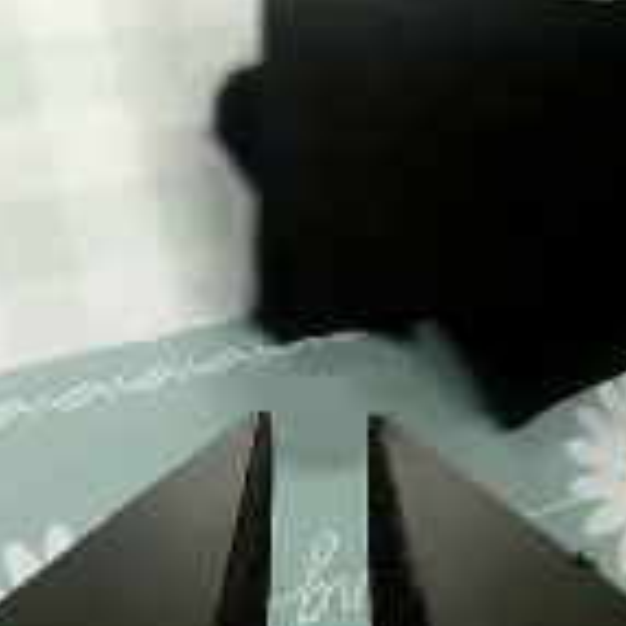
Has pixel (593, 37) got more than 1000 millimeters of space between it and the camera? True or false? false
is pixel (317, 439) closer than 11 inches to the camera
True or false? false
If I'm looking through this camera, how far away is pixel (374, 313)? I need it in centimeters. about 52.9 centimeters
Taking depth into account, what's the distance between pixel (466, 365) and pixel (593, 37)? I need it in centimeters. about 19.5 centimeters
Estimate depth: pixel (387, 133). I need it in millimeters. about 530 millimeters
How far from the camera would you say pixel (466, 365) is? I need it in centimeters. about 54.2 centimeters
